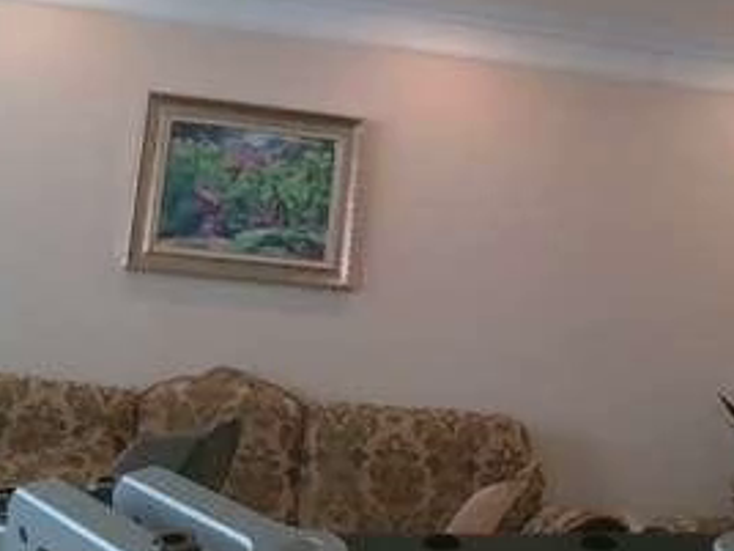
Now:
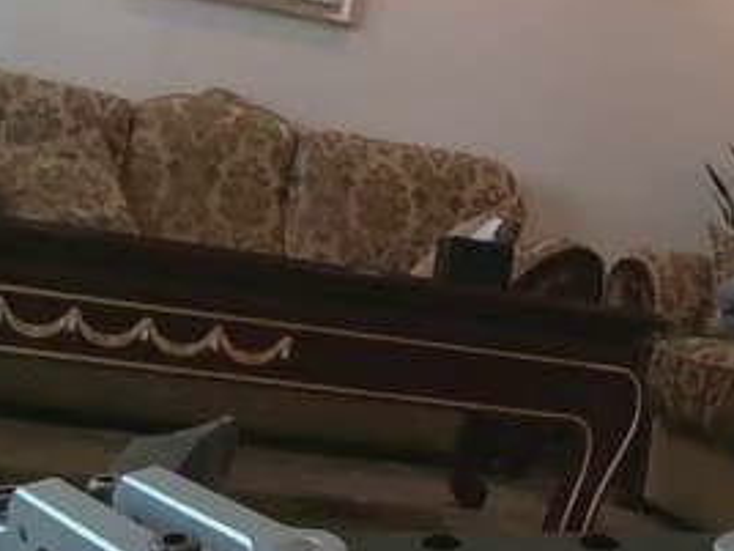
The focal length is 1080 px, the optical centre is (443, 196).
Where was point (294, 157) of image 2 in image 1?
[303, 434]
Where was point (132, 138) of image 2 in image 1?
[137, 432]
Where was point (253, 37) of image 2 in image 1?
[253, 309]
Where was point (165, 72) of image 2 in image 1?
[168, 354]
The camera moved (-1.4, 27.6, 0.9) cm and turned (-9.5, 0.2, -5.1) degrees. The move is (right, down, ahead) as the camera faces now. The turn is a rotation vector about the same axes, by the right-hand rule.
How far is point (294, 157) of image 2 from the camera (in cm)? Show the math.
Same point in image 1: (303, 434)
Lens distortion: small
With the camera's turn undone = (303, 434) rotated by (9.5, -0.2, 5.1) degrees = (290, 238)
Parallax in y = 238 − 157 = 81 px
Pixels from centre = 238 − 196 = 42 px
Depth = (focal length × move down − pixels from centre × move ahead) / parallax = (1080 × 27.6 − 42 × 0.9) / 81 = (29808 − 37.8) / 81 = 29770.2 / 81 = 367.5 cm
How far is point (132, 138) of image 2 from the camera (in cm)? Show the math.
Same point in image 1: (137, 432)
Lens distortion: small
With the camera's turn undone = (137, 432) rotated by (9.5, -0.2, 5.1) degrees = (128, 222)
Parallax in y = 222 − 138 = 84 px
Pixels from centre = 222 − 196 = 26 px
Depth = (focal length × move down − pixels from centre × move ahead) / parallax = (1080 × 27.6 − 26 × 0.9) / 84 = (29808 − 23.4) / 84 = 29784.6 / 84 = 354.6 cm
